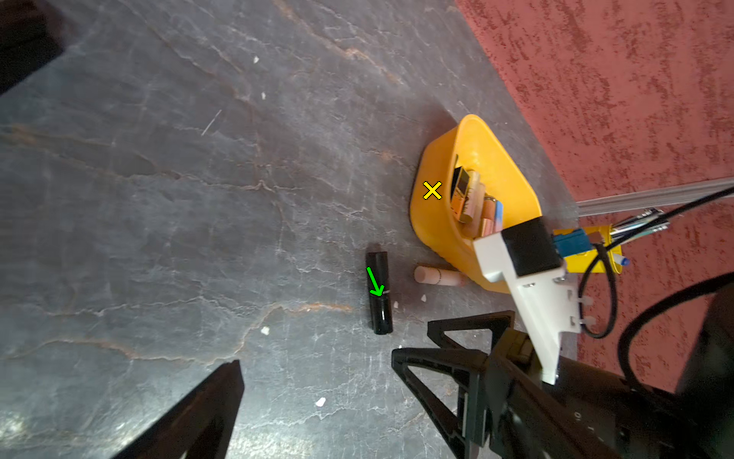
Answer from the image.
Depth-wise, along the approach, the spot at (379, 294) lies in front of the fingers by 13.7 cm.
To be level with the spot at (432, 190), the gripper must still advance 20.4 cm.
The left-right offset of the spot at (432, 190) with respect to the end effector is 7.5 cm right.
